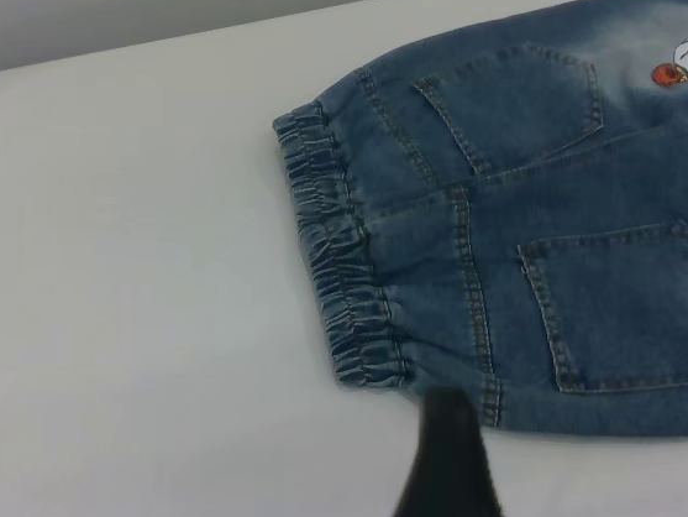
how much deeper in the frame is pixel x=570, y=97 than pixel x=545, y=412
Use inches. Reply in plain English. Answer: About 6.0 inches further away.
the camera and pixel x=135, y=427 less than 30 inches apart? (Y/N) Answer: Y
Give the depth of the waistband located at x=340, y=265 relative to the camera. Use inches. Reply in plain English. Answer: 20.4 inches from the camera.
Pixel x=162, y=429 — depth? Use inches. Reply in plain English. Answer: 18.9 inches, roughly.
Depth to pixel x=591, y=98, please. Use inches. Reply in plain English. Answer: Estimated at 23.8 inches.
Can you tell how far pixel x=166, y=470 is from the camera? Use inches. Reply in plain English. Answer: Close to 18.3 inches.
